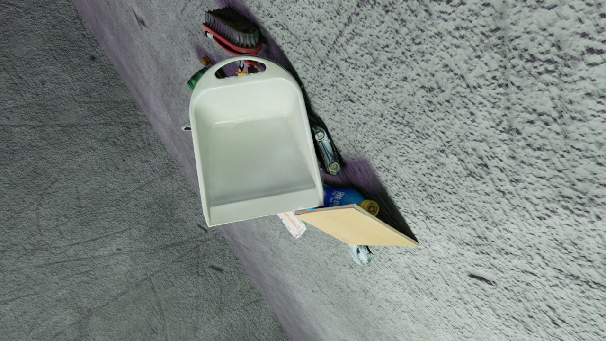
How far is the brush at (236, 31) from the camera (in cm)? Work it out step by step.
Edges: (204, 12), (260, 50)
Actual span parallel to the image plane ≈ 12.9 cm
Span in pixels = √((260 - 204)² + (50 - 12)²) = 68 px
Focal length ≈ 430 px
Distance from the camera = focal length · actual span / span in pixels = 430 · 12.9 / 68 = 81.6 cm
